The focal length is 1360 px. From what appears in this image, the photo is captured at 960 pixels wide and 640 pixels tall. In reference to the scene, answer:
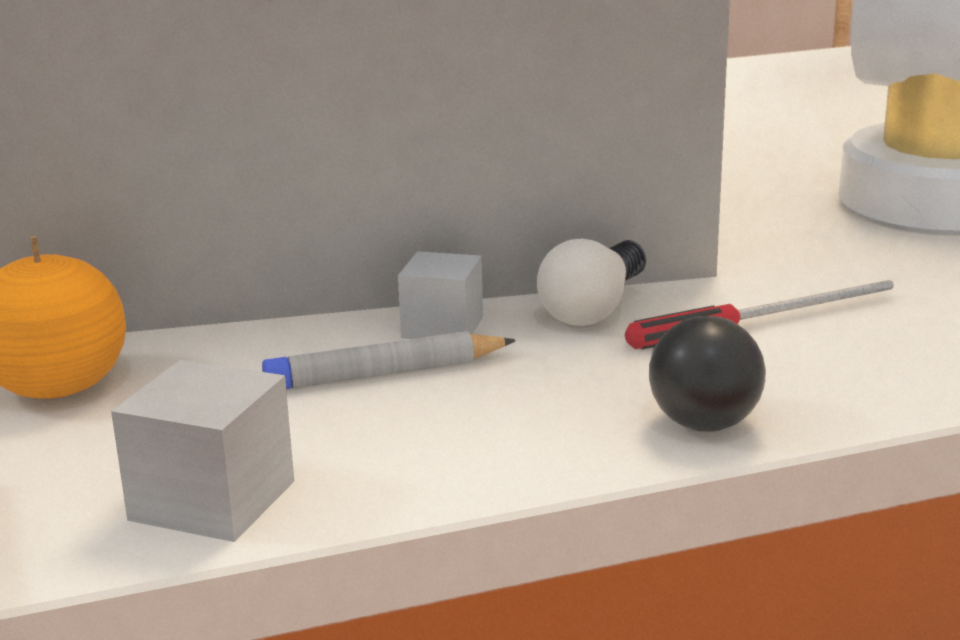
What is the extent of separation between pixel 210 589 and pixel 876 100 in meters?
0.667

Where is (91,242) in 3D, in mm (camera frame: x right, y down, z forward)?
(-168, -33, 587)

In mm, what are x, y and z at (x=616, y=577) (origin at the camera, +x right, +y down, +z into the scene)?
(191, 359, 1900)

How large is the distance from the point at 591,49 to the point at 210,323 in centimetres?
20.8

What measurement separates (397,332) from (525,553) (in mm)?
161

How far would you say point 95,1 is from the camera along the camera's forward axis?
549 millimetres

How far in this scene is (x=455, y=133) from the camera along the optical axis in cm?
59.8

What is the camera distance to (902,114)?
0.702m

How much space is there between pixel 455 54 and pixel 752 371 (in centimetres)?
19.6

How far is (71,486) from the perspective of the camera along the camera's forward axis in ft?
1.580

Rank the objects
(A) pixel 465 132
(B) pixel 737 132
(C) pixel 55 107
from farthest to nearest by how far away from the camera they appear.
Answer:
(B) pixel 737 132
(A) pixel 465 132
(C) pixel 55 107

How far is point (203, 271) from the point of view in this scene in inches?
23.66

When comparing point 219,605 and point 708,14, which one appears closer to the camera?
point 219,605

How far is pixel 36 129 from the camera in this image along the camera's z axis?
0.564 metres

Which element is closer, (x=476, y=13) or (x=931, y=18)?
(x=476, y=13)

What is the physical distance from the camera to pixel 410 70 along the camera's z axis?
1.913 feet

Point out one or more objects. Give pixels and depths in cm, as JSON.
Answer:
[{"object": "ball", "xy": [707, 373], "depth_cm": 48.2}, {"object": "bulb", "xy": [587, 279], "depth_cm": 57.7}]

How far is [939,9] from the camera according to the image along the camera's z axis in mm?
662
